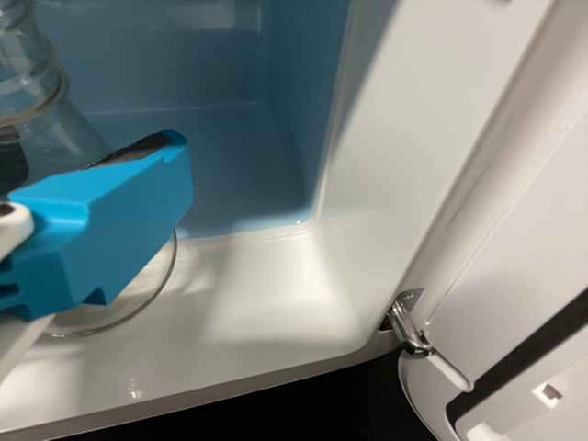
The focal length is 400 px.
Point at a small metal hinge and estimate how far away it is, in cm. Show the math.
Pixel: (413, 340)
Edge pixels: (403, 292), (415, 356)
Apparent size = sqrt((415 - 403)^2 + (356 - 292)^2) = 65 px
Real size: about 2.8 cm
Depth = focal length * real size / apparent size = 400 * 2.8 / 65 = 17.2 cm
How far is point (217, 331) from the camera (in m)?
0.202
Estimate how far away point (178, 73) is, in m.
0.307
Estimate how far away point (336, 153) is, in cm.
20.1
